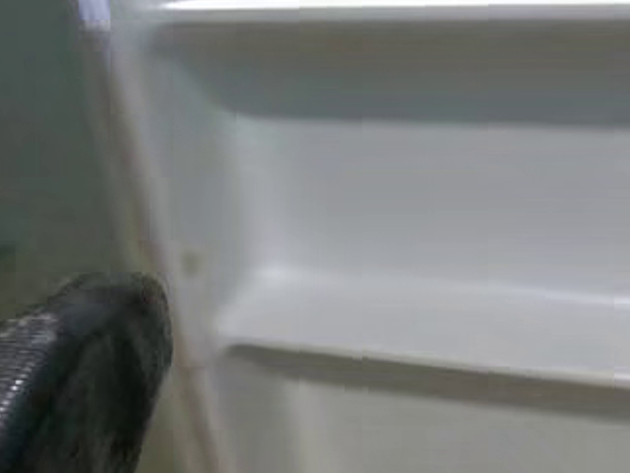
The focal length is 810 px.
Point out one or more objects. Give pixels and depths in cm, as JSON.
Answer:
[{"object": "door shelves", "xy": [520, 320], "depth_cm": 45.9}]

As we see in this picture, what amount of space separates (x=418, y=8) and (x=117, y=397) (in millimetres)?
341

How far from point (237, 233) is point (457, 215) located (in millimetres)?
142

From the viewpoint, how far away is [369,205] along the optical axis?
1.589 ft

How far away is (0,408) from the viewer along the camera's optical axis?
0.07 m

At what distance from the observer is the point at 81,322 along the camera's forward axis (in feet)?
0.26

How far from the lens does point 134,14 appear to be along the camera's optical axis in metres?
0.43

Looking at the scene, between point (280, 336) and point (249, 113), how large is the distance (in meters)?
0.14

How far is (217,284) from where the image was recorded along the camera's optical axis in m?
0.50

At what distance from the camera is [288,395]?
1.842 ft

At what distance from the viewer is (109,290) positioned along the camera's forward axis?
8.9 centimetres

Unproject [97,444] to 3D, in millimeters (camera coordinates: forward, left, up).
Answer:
(80, 22, -21)

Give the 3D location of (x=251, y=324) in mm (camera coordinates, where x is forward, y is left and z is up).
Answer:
(507, 40, -56)

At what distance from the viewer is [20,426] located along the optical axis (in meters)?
0.07
